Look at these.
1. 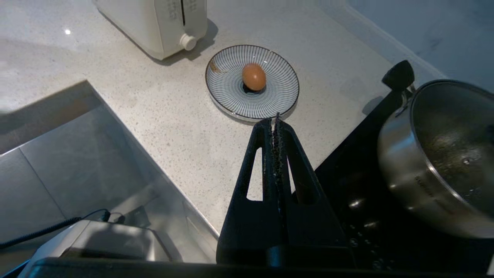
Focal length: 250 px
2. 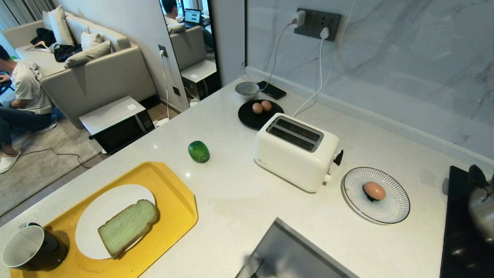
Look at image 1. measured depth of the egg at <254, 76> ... 45.7 centimeters.
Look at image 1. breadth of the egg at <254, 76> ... 4.3 centimeters.
